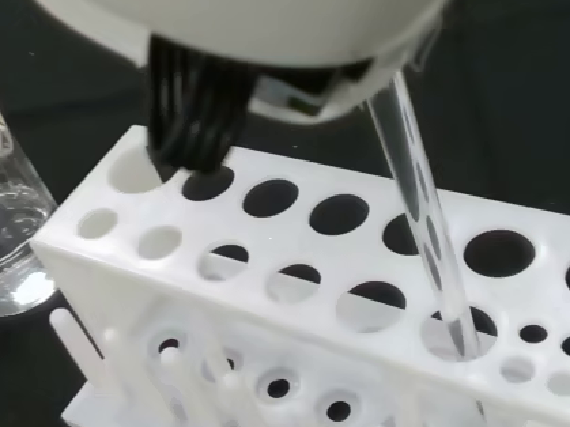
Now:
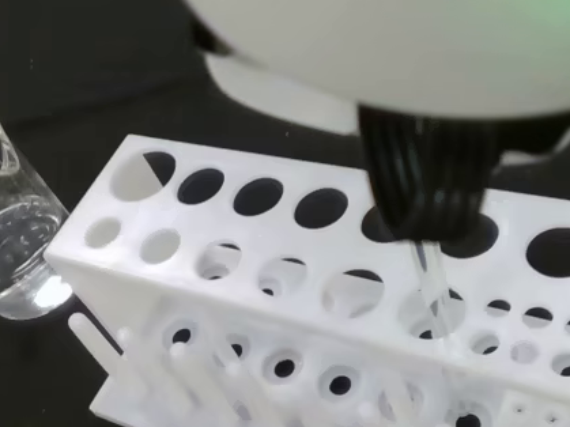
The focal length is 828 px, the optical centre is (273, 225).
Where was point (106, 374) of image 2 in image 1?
[85, 379]
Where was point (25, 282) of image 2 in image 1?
[4, 276]
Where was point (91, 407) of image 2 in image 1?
[64, 415]
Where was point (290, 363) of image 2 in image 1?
[285, 384]
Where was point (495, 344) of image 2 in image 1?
[529, 373]
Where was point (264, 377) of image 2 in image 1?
[257, 396]
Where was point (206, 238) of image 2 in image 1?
[209, 237]
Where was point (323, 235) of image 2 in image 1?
[339, 243]
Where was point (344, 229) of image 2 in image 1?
[364, 237]
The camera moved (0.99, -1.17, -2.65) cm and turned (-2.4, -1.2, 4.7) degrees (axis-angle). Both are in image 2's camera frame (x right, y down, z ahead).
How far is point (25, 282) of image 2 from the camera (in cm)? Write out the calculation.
In image 1: (4, 276)
Lens distortion: small
With the camera's turn undone = (4, 276) rotated by (2.4, 1.2, -4.7) degrees = (27, 262)
Parallax in y = 262 - 282 = -20 px
Pixels from centre = 262 - 225 = 37 px
Depth = (focal length · move down - pixels from centre · move ahead) / parallax = (828 · (-1.17) - 37 · (-2.65)) / (-20) = (-968.76 - (-98.05)) / (-20) = -870.71 / (-20) = 43.5 cm
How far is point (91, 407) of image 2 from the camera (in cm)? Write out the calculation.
In image 1: (64, 415)
Lens distortion: small
With the camera's turn undone = (64, 415) rotated by (2.4, 1.2, -4.7) degrees = (99, 394)
Parallax in y = 394 - 407 = -13 px
Pixels from centre = 394 - 225 = 169 px
Depth = (focal length · move down - pixels from centre · move ahead) / parallax = (828 · (-1.17) - 169 · (-2.65)) / (-13) = (-968.76 - (-447.85)) / (-13) = -520.91 / (-13) = 40.1 cm
